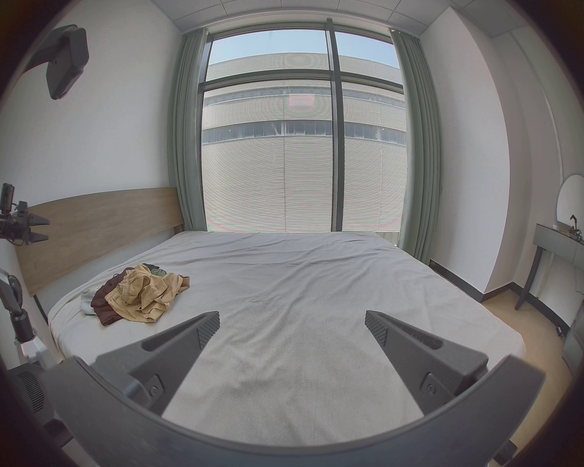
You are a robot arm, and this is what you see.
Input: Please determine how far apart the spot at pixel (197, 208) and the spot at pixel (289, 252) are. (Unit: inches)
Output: 43.7 inches
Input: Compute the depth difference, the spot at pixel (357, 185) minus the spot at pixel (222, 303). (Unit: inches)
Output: 35.2 inches
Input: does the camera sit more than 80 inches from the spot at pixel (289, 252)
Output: No
